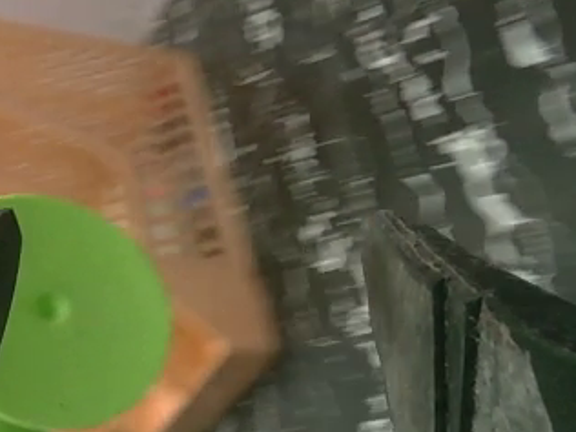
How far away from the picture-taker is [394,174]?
41.9 cm

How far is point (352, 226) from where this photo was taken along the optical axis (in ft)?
1.470

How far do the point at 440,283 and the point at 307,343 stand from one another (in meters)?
0.375

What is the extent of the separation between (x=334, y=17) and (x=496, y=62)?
0.498ft

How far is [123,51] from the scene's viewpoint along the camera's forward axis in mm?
640

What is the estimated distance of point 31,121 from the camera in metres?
0.538

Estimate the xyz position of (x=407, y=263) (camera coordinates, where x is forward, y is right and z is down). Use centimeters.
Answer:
(13.1, 2.1, 0.8)

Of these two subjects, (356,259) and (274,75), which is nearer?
(356,259)

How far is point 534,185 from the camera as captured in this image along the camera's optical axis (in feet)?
1.102

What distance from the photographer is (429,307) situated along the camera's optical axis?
0.395ft

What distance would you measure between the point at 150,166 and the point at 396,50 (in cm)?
23.4

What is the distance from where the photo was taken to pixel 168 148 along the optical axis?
59.2 cm

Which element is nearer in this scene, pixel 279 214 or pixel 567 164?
pixel 567 164

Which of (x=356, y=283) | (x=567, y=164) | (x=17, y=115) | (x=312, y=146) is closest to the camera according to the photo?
(x=567, y=164)

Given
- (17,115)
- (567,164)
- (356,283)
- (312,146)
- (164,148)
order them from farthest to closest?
1. (164,148)
2. (17,115)
3. (312,146)
4. (356,283)
5. (567,164)

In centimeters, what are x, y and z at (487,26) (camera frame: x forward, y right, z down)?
(36.4, 10.1, -9.6)

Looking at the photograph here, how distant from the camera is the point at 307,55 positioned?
50.5 centimetres

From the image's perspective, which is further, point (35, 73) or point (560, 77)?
point (35, 73)

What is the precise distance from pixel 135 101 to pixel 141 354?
0.438 meters

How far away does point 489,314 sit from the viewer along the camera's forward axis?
95 millimetres

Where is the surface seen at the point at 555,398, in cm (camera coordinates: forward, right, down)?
(7.9, 2.8, 1.9)

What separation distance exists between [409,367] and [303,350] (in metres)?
0.357

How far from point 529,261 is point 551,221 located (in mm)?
22
